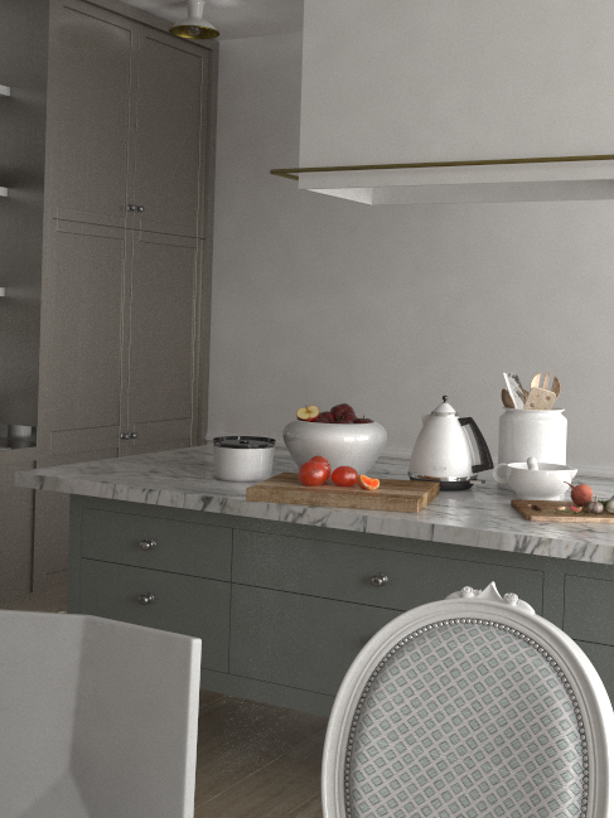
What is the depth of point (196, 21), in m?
4.320
